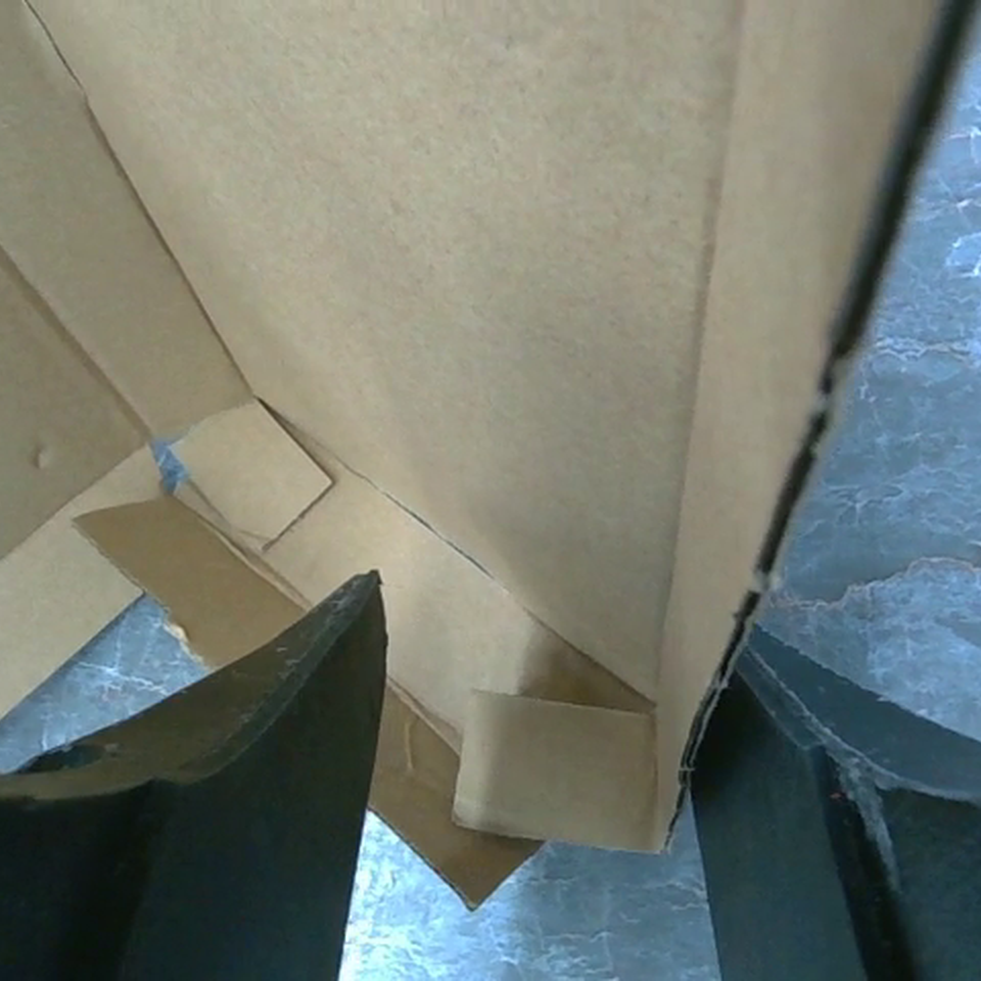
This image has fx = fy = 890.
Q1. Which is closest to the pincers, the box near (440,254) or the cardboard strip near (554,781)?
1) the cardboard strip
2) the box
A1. 1

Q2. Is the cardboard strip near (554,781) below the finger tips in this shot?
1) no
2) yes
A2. 2

